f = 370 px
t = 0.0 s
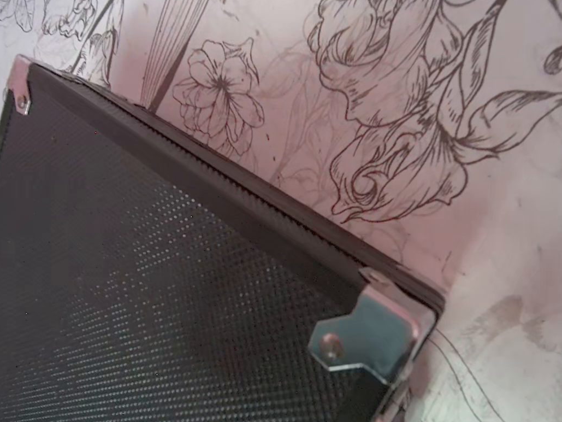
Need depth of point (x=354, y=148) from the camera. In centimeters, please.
15.6
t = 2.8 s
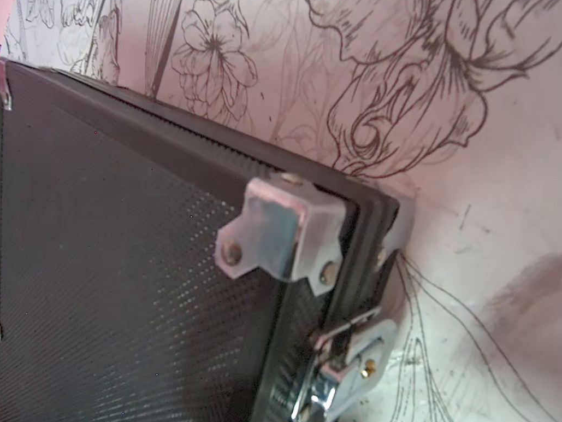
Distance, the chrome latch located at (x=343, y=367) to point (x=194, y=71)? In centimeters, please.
15.4
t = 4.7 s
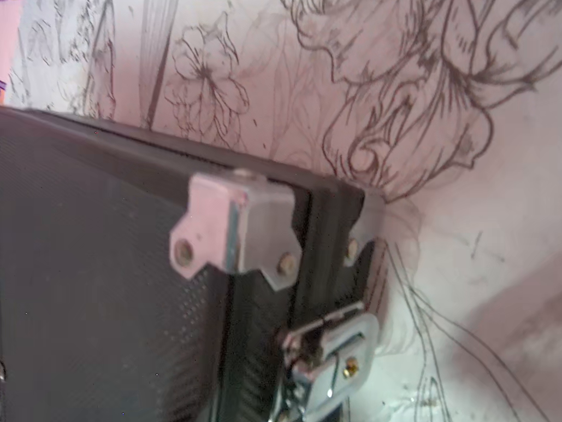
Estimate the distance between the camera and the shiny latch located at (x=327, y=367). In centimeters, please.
8.7
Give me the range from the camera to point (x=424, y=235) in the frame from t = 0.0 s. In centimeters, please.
13.9
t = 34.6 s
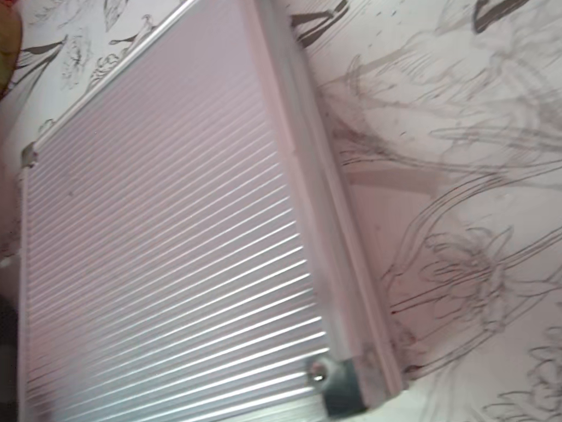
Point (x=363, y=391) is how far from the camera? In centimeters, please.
11.3
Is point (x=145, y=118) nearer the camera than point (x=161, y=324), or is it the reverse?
point (x=161, y=324)
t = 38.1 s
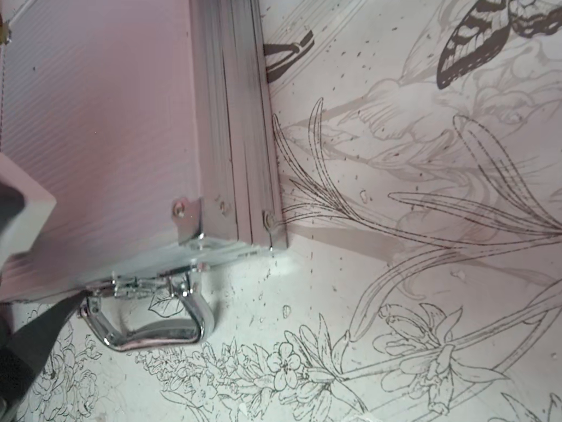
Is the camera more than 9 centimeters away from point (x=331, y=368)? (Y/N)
Y
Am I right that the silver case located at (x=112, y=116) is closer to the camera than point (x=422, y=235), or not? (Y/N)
N
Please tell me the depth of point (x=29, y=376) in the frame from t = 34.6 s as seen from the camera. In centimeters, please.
20.8
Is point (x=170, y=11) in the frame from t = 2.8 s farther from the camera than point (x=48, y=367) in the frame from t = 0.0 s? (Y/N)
Y
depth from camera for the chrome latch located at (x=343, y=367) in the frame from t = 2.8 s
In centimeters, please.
9.4
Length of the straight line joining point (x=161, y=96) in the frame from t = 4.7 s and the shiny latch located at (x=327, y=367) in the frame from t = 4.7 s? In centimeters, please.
16.4
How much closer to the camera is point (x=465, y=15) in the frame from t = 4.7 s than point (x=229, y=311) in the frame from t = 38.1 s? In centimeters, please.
11.5
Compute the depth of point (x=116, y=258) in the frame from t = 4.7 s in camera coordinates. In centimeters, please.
10.6
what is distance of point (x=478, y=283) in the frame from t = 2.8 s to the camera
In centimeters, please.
10.7
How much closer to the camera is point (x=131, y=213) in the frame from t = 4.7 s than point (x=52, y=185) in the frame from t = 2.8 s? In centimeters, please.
6.1
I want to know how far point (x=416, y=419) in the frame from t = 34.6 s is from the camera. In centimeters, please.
15.5
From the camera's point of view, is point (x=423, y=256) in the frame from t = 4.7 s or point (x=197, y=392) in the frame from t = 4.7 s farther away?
point (x=423, y=256) in the frame from t = 4.7 s
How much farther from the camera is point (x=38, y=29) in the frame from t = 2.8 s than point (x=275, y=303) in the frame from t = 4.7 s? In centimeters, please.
24.4
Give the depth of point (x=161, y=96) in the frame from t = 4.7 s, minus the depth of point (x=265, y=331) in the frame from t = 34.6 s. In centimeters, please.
6.5
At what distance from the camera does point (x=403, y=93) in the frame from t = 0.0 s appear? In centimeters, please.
14.7
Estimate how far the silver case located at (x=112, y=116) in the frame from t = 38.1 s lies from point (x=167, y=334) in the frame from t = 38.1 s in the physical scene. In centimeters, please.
12.4
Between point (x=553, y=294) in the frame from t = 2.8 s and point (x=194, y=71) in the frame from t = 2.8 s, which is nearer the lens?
point (x=553, y=294) in the frame from t = 2.8 s
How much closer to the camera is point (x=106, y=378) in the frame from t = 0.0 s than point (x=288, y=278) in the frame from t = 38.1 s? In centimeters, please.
6.3
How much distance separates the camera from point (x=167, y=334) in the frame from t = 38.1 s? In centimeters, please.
22.8
